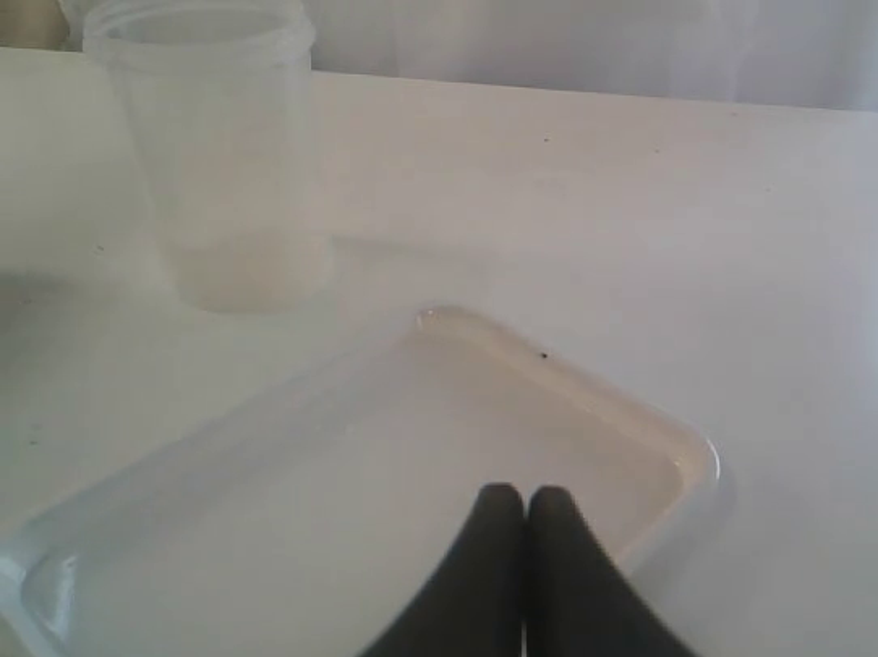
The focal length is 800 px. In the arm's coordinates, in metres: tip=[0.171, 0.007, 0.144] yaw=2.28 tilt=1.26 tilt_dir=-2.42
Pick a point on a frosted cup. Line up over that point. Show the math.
Frosted cup: pixel (219, 162)
Going straight down, the gripper lands: below the picture
Offset right in the picture ≈ -0.123 m
Offset up in the picture ≈ 0.233 m
Picture right, in the arm's axes = (cos(yaw), sin(yaw)) = (cos(2.28), sin(2.28)) = (-0.651, 0.759)
Picture up, in the arm's axes = (-sin(yaw), cos(yaw)) = (-0.759, -0.651)
Move = offset right * picture right + offset up * picture up = -0.123 * (-0.651, 0.759) + 0.233 * (-0.759, -0.651) = (-0.097, -0.245) m
New position = tip + move = (0.171, 0.007) + (-0.097, -0.245) = (0.074, -0.238) m
Distance to move = sqrt((-0.097)^2 + (-0.245)^2) = 0.264 m
Lined up to begin with (within 0.02 m)? 0.264 >= 0.02, so no
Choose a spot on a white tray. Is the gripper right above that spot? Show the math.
White tray: pixel (294, 518)
Going straight down, the gripper lands: below the picture
Offset right in the picture ≈ -0.083 m
Offset up in the picture ≈ 0.120 m
Picture right, in the arm's axes = (cos(yaw), sin(yaw)) = (cos(2.28), sin(2.28)) = (-0.651, 0.759)
Picture up, in the arm's axes = (-sin(yaw), cos(yaw)) = (-0.759, -0.651)
Move = offset right * picture right + offset up * picture up = -0.083 * (-0.651, 0.759) + 0.120 * (-0.759, -0.651) = (-0.037, -0.141) m
New position = tip + move = (0.171, 0.007) + (-0.037, -0.141) = (0.134, -0.134) m
Distance to move = sqrt((-0.037)^2 + (-0.141)^2) = 0.146 m
Lined up (within 0.02 m)? 0.146 >= 0.02, so no
